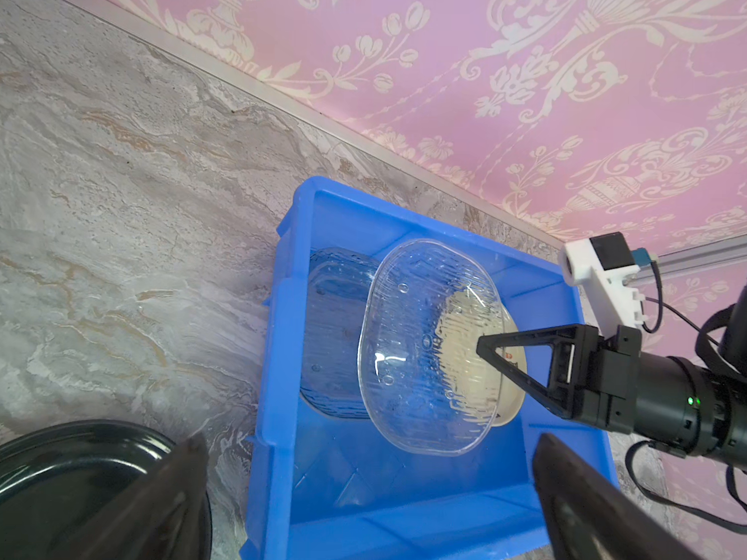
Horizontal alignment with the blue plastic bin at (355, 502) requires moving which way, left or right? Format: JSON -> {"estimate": "left"}
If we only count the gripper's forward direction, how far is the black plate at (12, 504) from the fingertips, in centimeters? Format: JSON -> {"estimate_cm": 5.1}
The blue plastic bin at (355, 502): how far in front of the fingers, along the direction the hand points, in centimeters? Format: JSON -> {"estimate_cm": 10.8}
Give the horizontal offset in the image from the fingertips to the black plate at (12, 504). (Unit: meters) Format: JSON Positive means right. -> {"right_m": -0.198}
